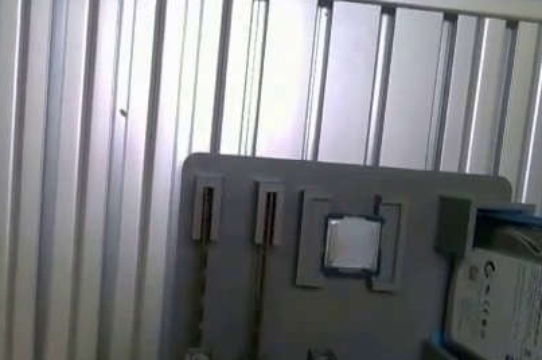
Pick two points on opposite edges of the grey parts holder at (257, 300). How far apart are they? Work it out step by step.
Physical span ≈ 17.0 cm
Edges: (174, 287), (443, 308)
Apparent span = √((443 - 174)² + (308 - 287)²) = 270 px
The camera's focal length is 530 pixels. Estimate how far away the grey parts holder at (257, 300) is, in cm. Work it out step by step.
Depth = focal length · physical span / apparent span = 530 · 17.0 / 270 = 33.4 cm
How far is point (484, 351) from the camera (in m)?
0.287
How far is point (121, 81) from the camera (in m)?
0.320
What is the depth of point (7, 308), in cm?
33.2
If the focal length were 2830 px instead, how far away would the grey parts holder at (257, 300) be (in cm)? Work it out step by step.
Depth = focal length · physical span / apparent span = 2830 · 17.0 / 270 = 178.2 cm
